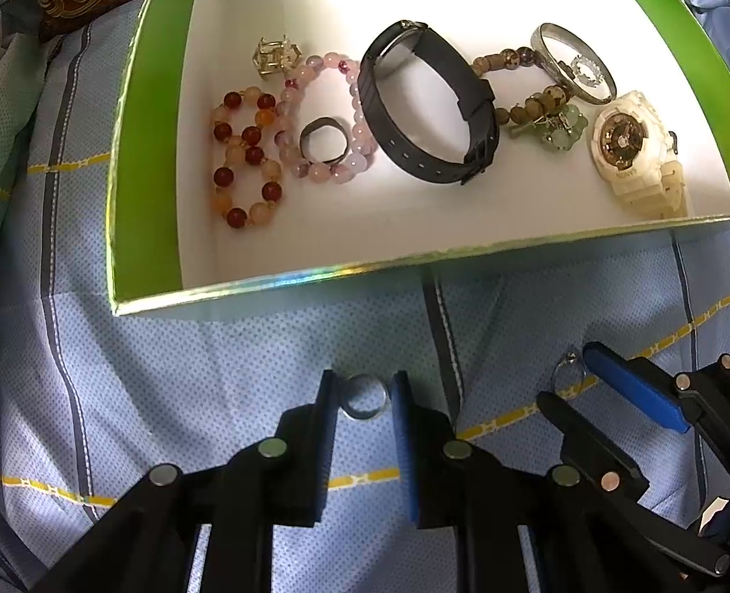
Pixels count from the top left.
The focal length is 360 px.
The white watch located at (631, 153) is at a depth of 120 millimeters.
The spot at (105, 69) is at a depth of 129 millimeters.
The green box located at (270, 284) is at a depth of 60 millimeters.
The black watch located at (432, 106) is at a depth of 142 millimeters.
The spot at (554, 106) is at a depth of 133 millimeters.
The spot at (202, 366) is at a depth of 125 millimeters.
